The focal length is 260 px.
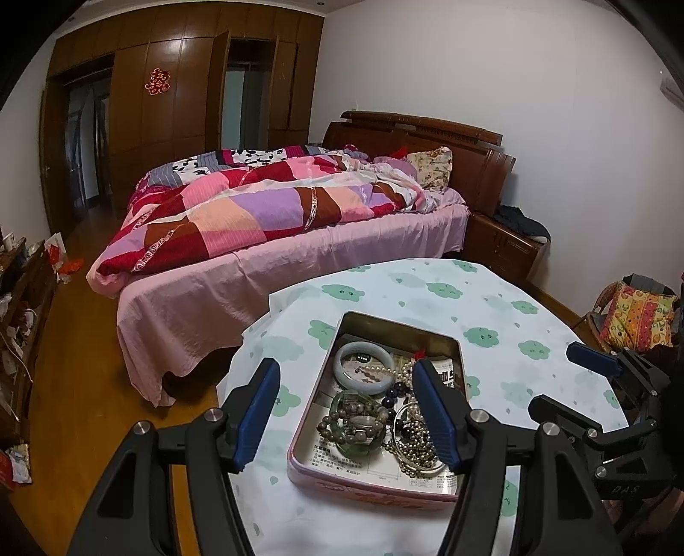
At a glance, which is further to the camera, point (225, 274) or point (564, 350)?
point (225, 274)

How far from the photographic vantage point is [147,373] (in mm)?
648

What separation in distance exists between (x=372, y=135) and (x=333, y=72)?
4.569ft

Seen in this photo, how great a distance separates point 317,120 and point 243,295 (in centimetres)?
319.0

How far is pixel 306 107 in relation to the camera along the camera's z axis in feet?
9.503

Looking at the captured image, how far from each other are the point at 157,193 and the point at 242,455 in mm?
1423

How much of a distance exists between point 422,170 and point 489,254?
74.7cm

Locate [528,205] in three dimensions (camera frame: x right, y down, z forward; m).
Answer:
(1.349, -0.654, 1.509)

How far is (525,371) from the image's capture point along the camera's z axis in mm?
318

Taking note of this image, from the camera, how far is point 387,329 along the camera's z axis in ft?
1.050

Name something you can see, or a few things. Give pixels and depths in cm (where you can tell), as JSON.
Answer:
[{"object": "brown bead bracelet", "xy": [354, 423]}, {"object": "pale jade bangle", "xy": [376, 387]}, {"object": "pink tin", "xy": [427, 337], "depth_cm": 31.0}, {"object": "bright cushion", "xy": [637, 316]}]

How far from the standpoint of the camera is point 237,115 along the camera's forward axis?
2987mm

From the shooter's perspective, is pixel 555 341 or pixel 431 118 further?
pixel 431 118

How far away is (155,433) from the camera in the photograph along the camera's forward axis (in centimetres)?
6.2

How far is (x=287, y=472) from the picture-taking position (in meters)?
0.182

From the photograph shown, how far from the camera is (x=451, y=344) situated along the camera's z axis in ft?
0.999

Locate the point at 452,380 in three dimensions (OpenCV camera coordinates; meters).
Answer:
(0.129, 0.102, 0.284)

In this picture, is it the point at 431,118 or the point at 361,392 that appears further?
the point at 431,118
